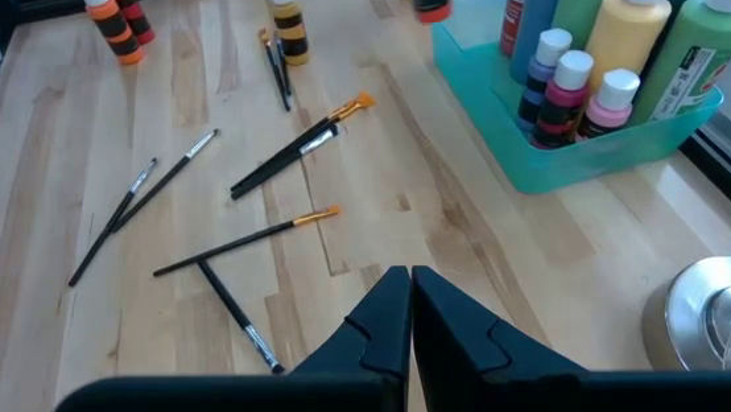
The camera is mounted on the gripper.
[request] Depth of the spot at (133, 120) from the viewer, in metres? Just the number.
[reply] 0.50
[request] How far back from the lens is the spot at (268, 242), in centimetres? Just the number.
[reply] 38
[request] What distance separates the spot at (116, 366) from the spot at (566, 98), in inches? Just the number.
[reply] 17
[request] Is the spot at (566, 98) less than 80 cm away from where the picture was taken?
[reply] Yep.
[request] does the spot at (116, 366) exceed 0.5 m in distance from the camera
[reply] Nope.
